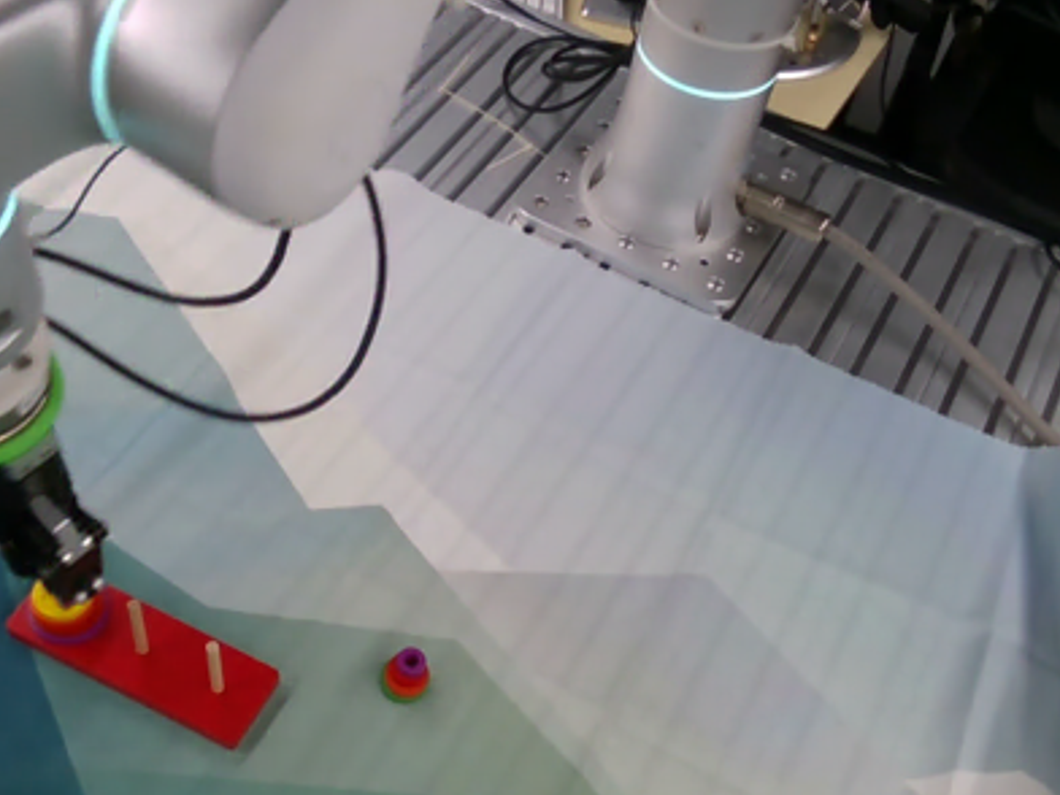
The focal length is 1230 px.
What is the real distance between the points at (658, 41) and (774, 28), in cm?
9.5
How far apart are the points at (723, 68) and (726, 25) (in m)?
0.040
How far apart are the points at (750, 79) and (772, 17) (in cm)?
5.9
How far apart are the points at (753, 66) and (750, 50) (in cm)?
1.8
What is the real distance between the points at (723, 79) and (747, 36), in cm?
4.3
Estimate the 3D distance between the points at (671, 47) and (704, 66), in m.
0.031
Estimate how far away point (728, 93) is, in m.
1.016
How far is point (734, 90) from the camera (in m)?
1.015
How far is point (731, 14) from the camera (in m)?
0.958
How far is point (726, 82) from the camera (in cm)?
100.7
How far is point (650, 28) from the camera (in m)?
1.020
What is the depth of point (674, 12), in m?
0.982
